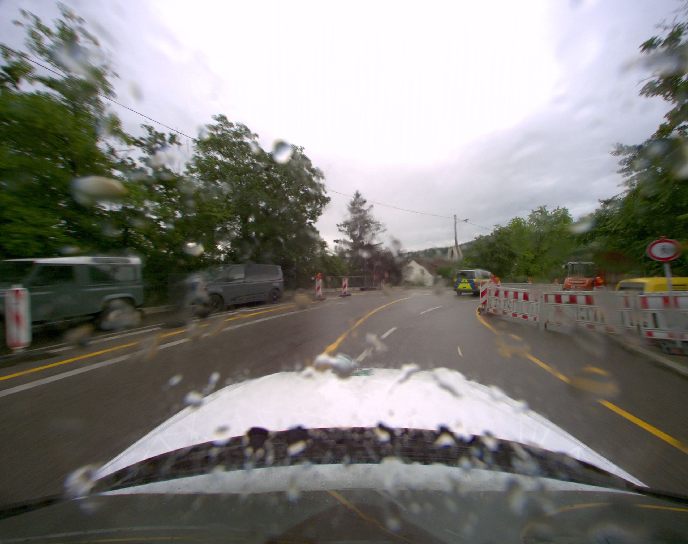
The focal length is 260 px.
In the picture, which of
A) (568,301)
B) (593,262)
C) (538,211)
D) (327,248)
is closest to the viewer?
(568,301)

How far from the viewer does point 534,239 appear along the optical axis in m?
46.6

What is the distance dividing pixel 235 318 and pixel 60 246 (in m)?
5.28

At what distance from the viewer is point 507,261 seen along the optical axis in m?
37.1

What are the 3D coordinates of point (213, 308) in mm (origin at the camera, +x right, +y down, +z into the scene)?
(-5147, 1428, 9759)

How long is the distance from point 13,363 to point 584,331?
1226 cm

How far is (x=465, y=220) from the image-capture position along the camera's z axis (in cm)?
3165

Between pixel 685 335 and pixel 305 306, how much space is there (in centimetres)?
1060

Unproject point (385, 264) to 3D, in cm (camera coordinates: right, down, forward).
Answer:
(393, -63, 2762)

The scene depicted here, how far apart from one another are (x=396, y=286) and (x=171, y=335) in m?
24.5

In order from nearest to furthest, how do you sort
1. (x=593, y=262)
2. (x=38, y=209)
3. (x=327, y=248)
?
(x=38, y=209) < (x=593, y=262) < (x=327, y=248)

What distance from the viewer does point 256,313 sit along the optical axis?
31.8ft

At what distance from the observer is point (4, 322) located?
14.9 ft

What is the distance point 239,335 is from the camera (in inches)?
252

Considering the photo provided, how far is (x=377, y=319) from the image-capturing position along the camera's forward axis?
8560mm

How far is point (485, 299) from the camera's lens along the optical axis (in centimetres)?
1082

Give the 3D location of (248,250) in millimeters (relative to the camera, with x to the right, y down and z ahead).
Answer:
(-6624, -1326, 16911)

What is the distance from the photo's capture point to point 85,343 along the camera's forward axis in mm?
5752

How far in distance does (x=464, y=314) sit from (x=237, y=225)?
773 inches

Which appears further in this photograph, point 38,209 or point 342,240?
point 342,240

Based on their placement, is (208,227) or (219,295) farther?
(208,227)

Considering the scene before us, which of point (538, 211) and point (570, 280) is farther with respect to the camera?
point (538, 211)

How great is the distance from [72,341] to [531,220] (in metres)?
56.3
